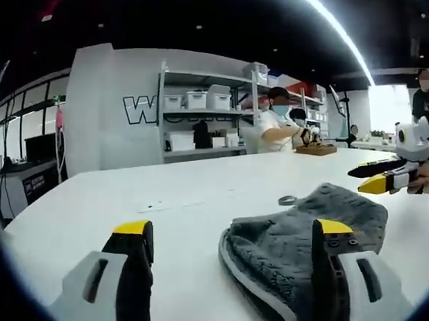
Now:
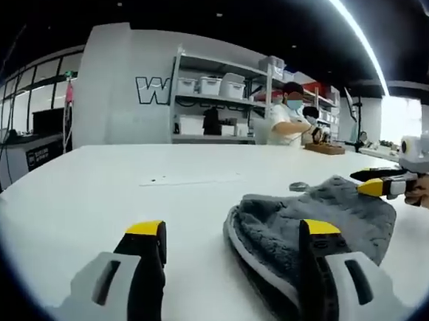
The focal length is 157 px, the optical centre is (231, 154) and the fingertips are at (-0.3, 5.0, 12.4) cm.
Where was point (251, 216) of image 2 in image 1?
[241, 238]
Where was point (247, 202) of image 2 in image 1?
[236, 226]
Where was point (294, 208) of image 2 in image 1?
[282, 224]
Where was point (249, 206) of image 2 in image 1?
[238, 229]
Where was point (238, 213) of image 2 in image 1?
[229, 236]
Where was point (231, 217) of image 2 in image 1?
[223, 240]
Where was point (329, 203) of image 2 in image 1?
[318, 213]
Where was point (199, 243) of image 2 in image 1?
[197, 265]
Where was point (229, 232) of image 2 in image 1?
[222, 254]
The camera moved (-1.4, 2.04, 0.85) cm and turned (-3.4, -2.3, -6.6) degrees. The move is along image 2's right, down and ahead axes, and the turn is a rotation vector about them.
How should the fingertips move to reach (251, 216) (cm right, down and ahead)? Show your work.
Match in image 1: (241, 238)
Lens distortion: too large to triangulate
Estimated depth ≈ 15.5 cm
Right of the camera ≈ 2.1 cm
Down from the camera ≈ 6.5 cm
Offset = (right, down, depth) − fingertips = (2.1, 6.5, 15.5) − (-0.3, 5.0, 12.4) = (2.4, 1.5, 3.1) cm
Between the fingers? no
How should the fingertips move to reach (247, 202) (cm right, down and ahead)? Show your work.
Match in image 1: (236, 226)
Lens distortion: too large to triangulate
Estimated depth ≈ 16.3 cm
Right of the camera ≈ 1.8 cm
Down from the camera ≈ 5.2 cm
Offset = (right, down, depth) − fingertips = (1.8, 5.2, 16.3) − (-0.3, 5.0, 12.4) = (2.1, 0.2, 3.9) cm
Between the fingers? no
